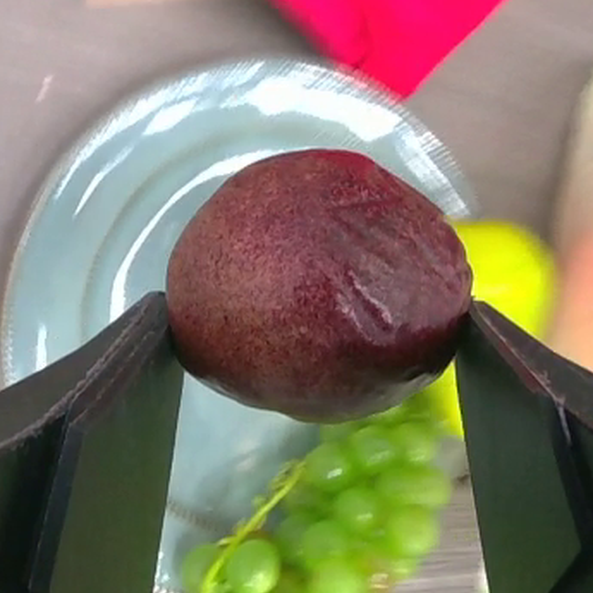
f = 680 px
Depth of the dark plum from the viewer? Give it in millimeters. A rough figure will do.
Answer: 116
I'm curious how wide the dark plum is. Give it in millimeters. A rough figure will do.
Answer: 55
